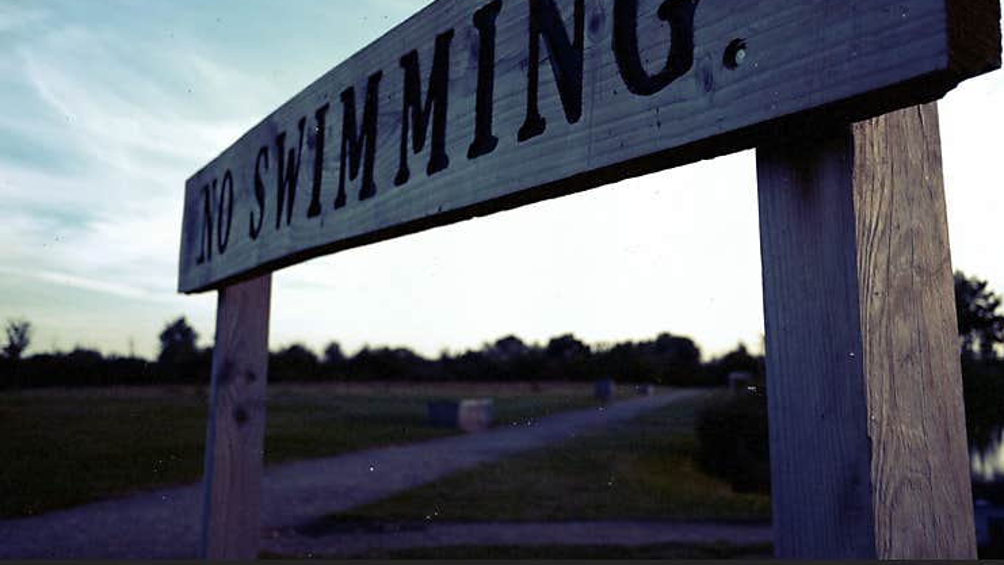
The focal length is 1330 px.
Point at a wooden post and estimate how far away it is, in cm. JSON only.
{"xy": [862, 343], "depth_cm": 96.6}
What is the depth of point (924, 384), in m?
0.990
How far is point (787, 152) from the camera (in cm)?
104.3
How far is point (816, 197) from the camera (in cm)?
101.5
